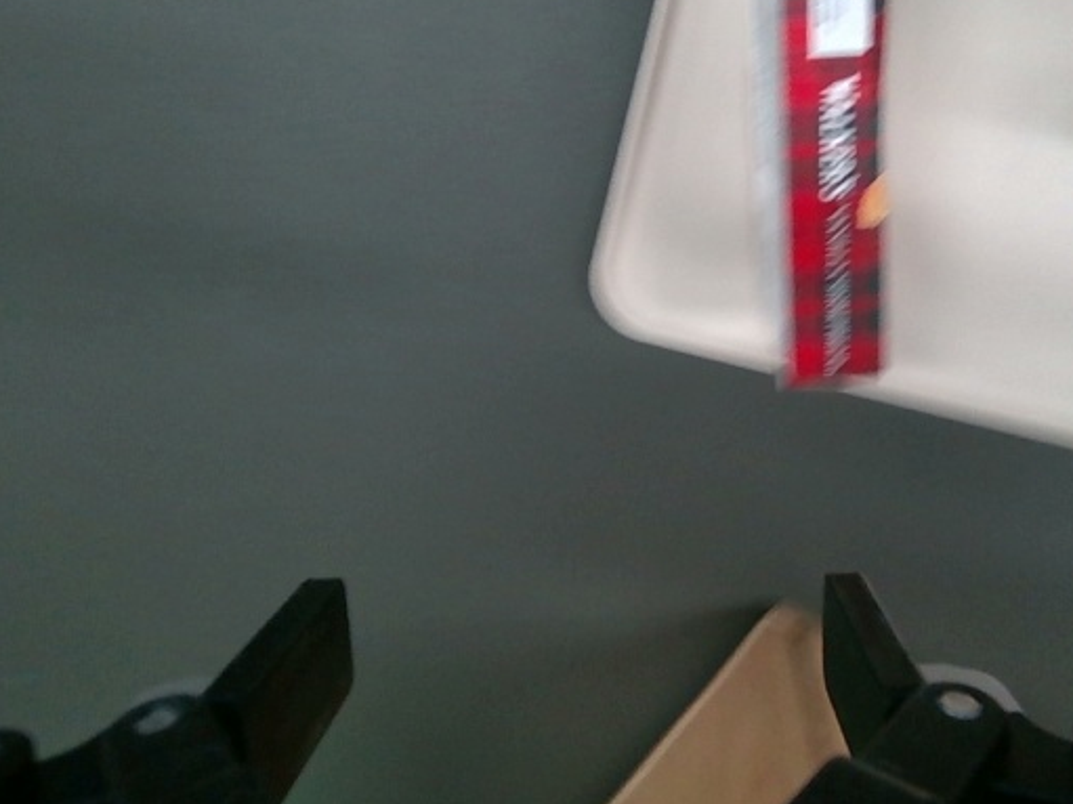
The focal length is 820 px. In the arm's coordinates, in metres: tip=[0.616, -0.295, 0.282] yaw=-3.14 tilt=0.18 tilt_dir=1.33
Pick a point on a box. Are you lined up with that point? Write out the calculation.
Box: at (832, 99)
Spot straight below the gripper: (635, 247)
Offset right in the picture ≈ 0.076 m
Offset up in the picture ≈ 0.081 m
Picture right, in the arm's axes = (cos(yaw), sin(yaw)) = (cos(-3.14), sin(-3.14)) = (-1.000, -0.002)
Picture up, in the arm's axes = (-sin(yaw), cos(yaw)) = (0.002, -1.000)
Move = offset right * picture right + offset up * picture up = 0.076 * (-1.000, -0.002) + 0.081 * (0.002, -1.000) = (-0.076, -0.081) m
Target = tip + move = (0.616, -0.295) + (-0.076, -0.081) = (0.540, -0.376) m
Distance to move = sqrt((-0.076)^2 + (-0.081)^2) = 0.111 m
Lined up (within 0.02 m)? 0.111 >= 0.02, so no
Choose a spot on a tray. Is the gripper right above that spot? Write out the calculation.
Tray: at (1055, 120)
Spot straight below the gripper: (635, 247)
Offset right in the picture ≈ 0.202 m
Offset up in the picture ≈ 0.064 m
Picture right, in the arm's axes = (cos(yaw), sin(yaw)) = (cos(-3.14), sin(-3.14)) = (-1.000, -0.002)
Picture up, in the arm's axes = (-sin(yaw), cos(yaw)) = (0.002, -1.000)
Move = offset right * picture right + offset up * picture up = 0.202 * (-1.000, -0.002) + 0.064 * (0.002, -1.000) = (-0.202, -0.064) m
Target = tip + move = (0.616, -0.295) + (-0.202, -0.064) = (0.414, -0.359) m
Distance to move = sqrt((-0.202)^2 + (-0.064)^2) = 0.212 m
Lined up (within 0.02 m)? 0.212 >= 0.02, so no
